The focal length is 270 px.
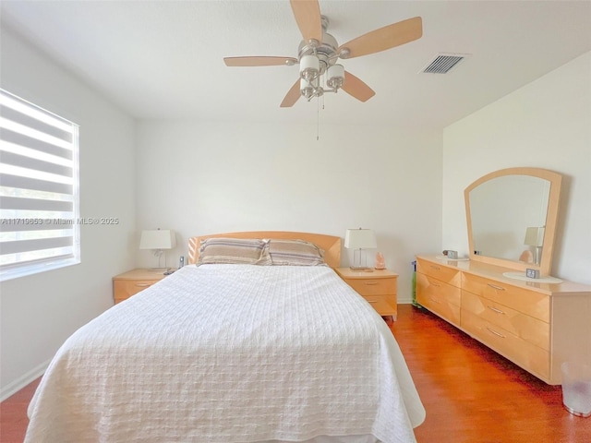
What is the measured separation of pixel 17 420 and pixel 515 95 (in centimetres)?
438

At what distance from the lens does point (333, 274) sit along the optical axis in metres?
2.41

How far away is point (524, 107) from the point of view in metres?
2.39

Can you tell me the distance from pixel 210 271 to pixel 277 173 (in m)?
1.50

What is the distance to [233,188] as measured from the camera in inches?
131

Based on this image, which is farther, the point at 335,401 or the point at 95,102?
the point at 95,102

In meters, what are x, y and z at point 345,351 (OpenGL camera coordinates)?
(0.23, -0.58, -1.20)

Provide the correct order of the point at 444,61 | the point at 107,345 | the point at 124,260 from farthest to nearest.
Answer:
1. the point at 124,260
2. the point at 444,61
3. the point at 107,345

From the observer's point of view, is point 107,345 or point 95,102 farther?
point 95,102

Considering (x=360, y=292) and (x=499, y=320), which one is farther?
(x=360, y=292)

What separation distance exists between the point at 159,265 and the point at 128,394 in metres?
2.40

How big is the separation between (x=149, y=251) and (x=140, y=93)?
1.79m

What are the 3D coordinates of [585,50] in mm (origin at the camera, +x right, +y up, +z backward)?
(2050, 1209, -1883)

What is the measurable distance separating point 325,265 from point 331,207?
2.74 feet

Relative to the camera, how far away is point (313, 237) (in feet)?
10.9

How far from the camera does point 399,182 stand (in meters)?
3.48

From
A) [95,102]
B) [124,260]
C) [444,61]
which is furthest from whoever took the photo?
[124,260]

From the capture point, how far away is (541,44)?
5.92ft

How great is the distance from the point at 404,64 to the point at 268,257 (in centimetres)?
214

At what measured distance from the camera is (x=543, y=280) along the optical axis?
6.68 feet

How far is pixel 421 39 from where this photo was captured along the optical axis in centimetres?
175

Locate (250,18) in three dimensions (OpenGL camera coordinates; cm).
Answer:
(-27, 120, -158)

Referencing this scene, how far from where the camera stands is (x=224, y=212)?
10.9 feet
